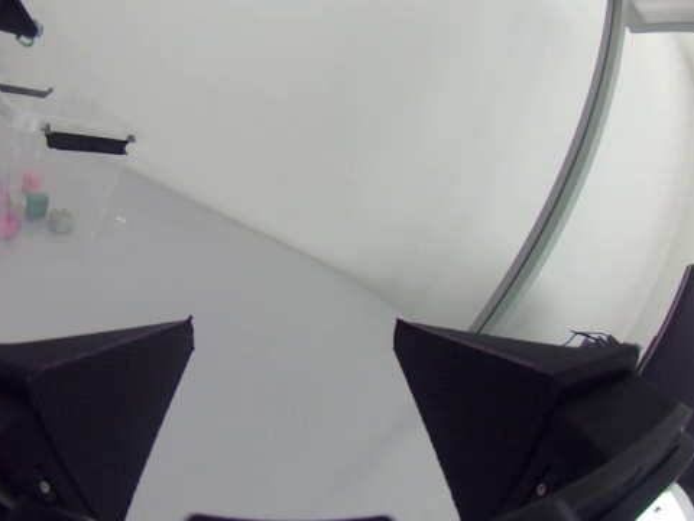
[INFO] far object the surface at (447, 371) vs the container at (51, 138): container at (51, 138)
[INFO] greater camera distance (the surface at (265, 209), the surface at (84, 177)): surface at (265, 209)
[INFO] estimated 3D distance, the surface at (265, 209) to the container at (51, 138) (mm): 588
